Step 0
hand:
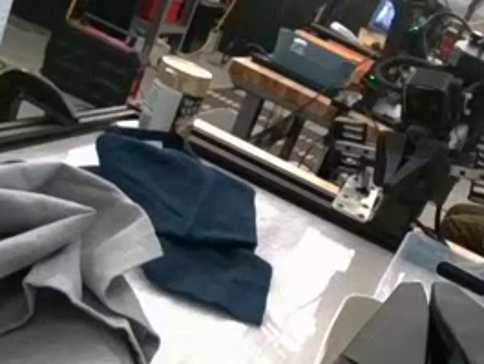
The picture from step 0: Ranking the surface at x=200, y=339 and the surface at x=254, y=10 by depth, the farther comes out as the surface at x=254, y=10.
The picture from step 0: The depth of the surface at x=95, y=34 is 3750 millimetres.
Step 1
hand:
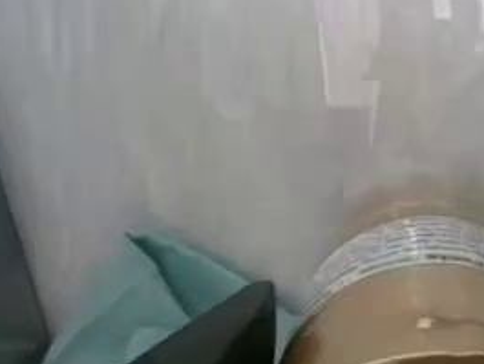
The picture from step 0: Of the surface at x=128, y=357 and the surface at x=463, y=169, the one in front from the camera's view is the surface at x=128, y=357.
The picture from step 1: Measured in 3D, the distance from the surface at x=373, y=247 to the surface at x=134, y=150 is 114 millimetres.
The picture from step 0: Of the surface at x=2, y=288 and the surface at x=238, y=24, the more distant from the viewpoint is the surface at x=238, y=24.
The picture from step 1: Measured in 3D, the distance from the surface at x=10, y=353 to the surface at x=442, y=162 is 166 millimetres.
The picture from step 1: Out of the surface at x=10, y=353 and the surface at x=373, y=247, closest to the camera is the surface at x=373, y=247.
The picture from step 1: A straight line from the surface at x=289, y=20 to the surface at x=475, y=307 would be 126 millimetres long.
